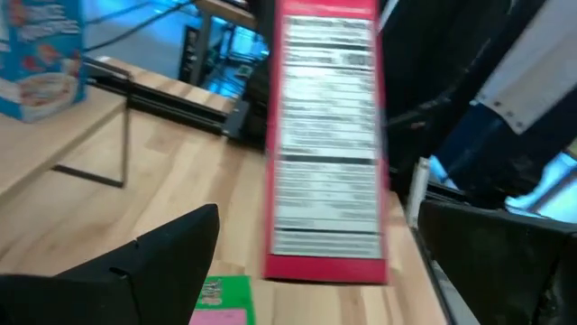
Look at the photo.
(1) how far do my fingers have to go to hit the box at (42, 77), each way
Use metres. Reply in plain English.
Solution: That's 0.230 m to the left, 0.042 m up and 0.168 m forward.
